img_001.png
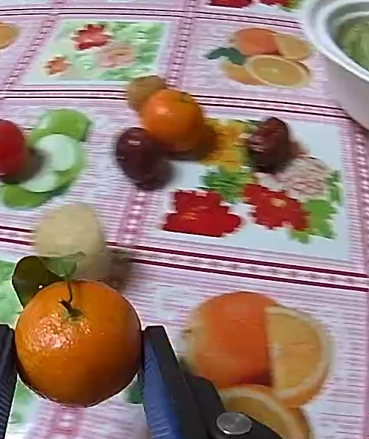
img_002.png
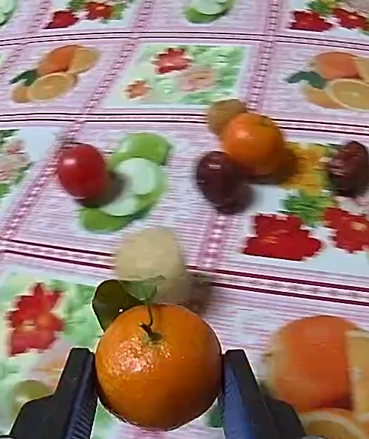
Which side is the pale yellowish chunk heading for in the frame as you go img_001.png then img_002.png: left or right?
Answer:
right
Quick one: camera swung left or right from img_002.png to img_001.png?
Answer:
right
